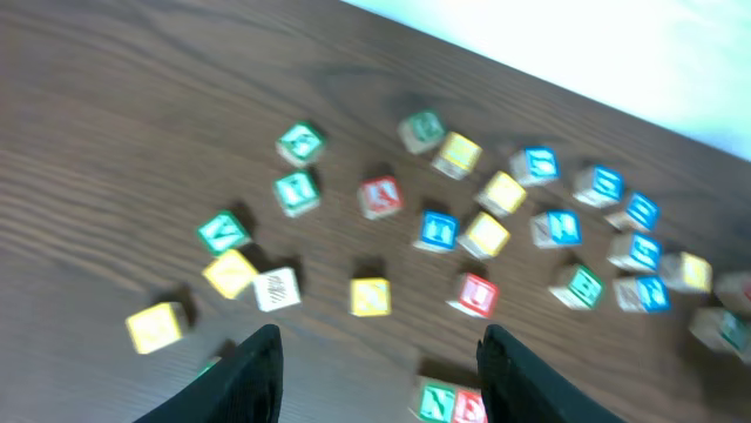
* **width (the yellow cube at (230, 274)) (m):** 0.032
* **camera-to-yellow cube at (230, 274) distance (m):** 0.310
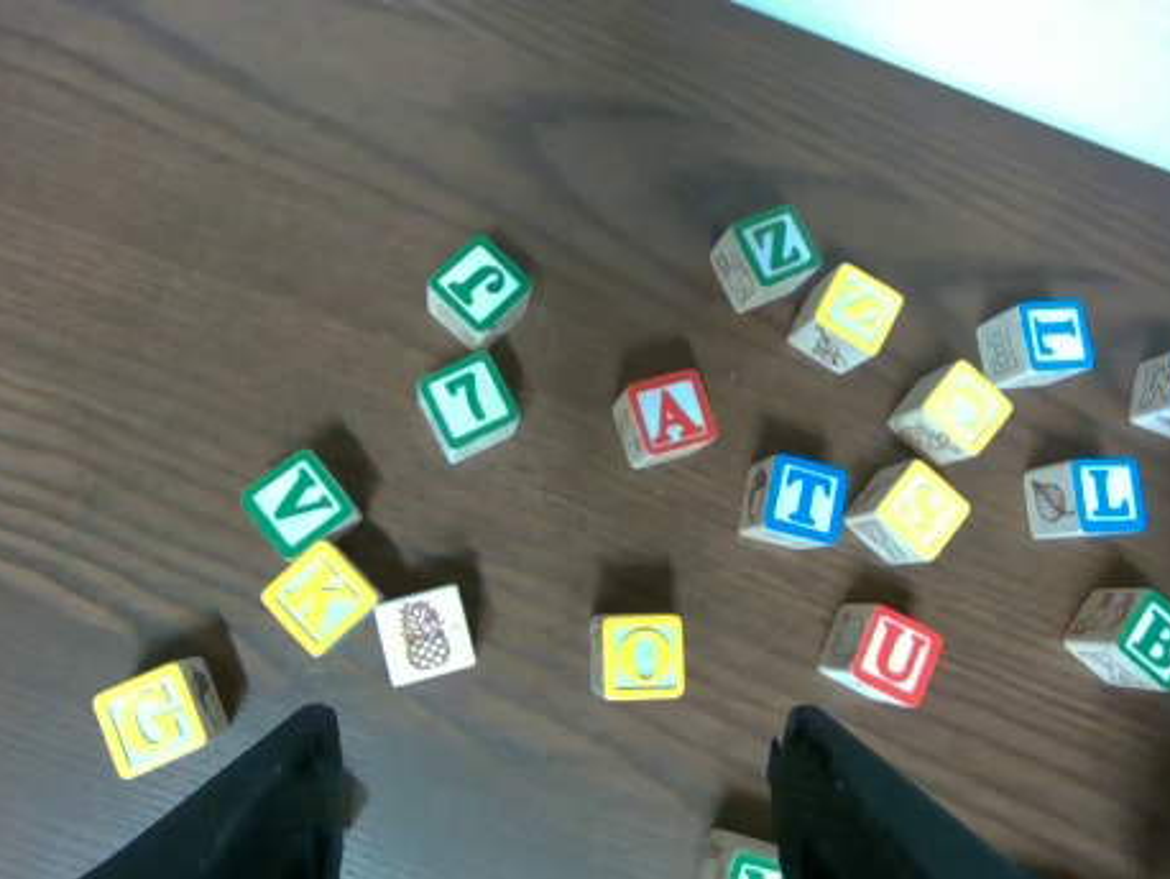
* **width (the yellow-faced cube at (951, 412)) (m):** 0.039
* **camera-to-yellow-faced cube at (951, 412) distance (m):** 0.334
